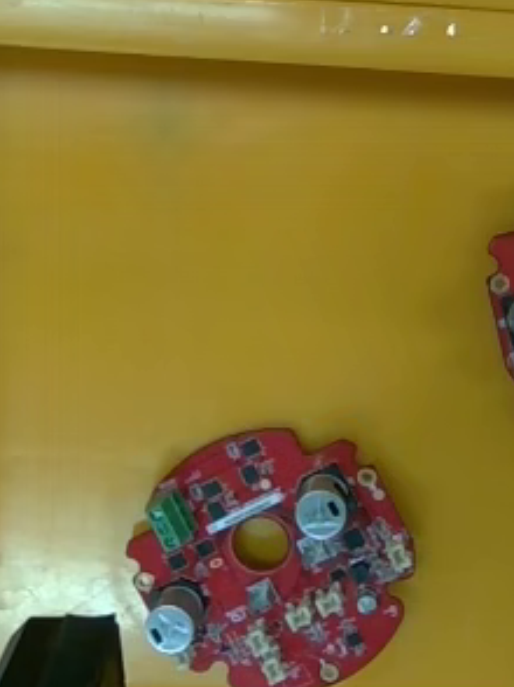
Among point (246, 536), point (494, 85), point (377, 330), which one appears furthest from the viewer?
point (246, 536)

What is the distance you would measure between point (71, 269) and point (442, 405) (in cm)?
12.8

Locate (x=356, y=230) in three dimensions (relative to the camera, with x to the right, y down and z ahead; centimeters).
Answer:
(3.1, -3.6, 28.5)

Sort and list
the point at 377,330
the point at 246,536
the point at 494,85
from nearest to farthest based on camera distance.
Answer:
1. the point at 494,85
2. the point at 377,330
3. the point at 246,536

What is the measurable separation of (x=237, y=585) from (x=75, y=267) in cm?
11.8

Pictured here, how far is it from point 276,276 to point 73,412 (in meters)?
0.082

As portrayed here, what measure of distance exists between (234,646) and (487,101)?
0.198 m

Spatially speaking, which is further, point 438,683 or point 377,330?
point 438,683

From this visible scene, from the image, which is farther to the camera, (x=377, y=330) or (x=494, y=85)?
(x=377, y=330)

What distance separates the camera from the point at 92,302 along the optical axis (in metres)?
0.301

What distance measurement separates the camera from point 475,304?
0.952 ft

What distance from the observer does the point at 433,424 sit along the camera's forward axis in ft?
1.004

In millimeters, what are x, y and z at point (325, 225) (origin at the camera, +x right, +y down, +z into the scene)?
(22, -37, 285)

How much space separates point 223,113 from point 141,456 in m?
0.119

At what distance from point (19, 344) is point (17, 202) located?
4.7 cm

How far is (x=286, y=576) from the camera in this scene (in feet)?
1.043

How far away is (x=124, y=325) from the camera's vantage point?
30.3 centimetres

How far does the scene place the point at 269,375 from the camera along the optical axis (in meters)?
0.304

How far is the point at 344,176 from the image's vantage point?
0.279 metres

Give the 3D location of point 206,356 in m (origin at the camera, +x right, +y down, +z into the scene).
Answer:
(-0.016, 0.003, 0.304)

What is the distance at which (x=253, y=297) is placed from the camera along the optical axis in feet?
0.970

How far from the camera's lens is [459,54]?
0.203 m

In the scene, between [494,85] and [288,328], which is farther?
[288,328]
